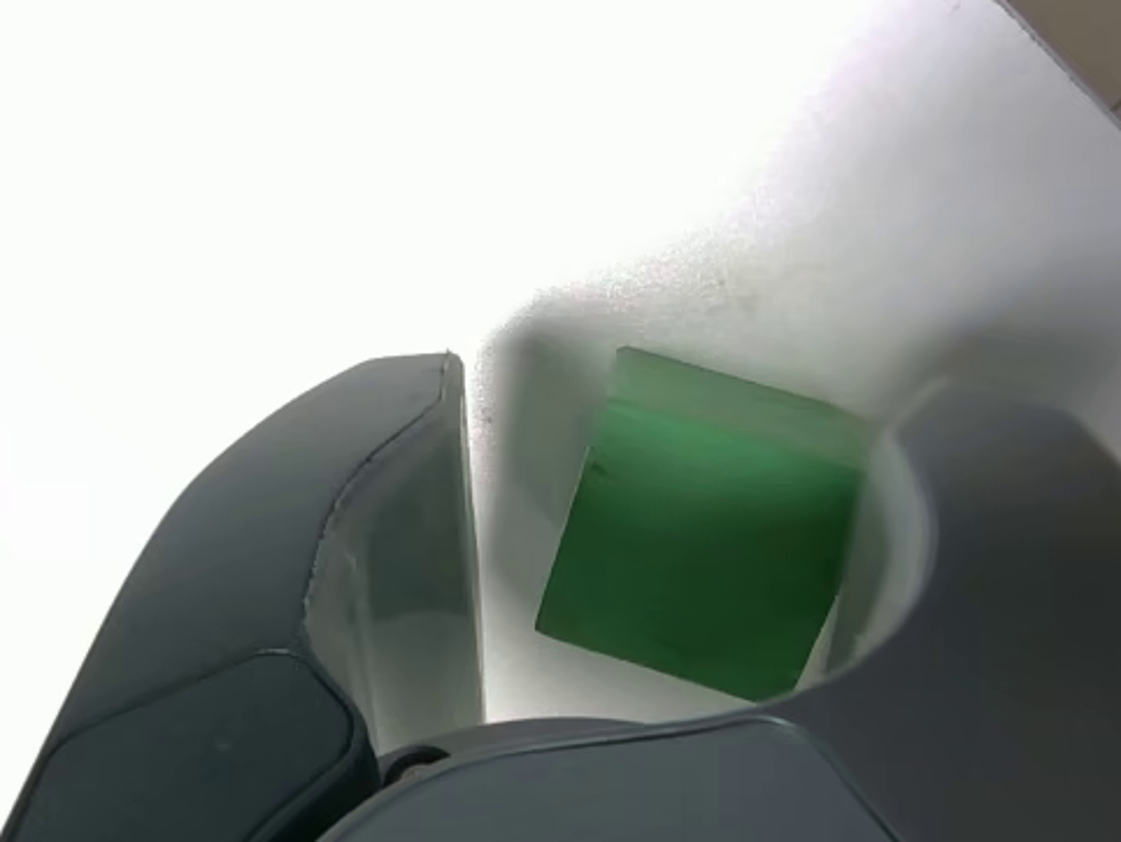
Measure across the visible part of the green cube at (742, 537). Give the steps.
True size ≈ 3.8 cm
Opposite edges: (577, 487), (842, 568)
Apparent size = √((842 - 577)² + (568 - 487)²) = 277 px
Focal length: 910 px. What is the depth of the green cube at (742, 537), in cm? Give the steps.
Depth = focal length × true size / apparent size = 910 × 3.8 / 277 = 12.5 cm
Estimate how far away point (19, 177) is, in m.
0.179
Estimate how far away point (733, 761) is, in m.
0.061
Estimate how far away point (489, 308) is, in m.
0.167
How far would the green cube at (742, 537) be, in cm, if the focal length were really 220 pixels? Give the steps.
Depth = focal length × true size / apparent size = 220 × 3.8 / 277 = 3.0 cm
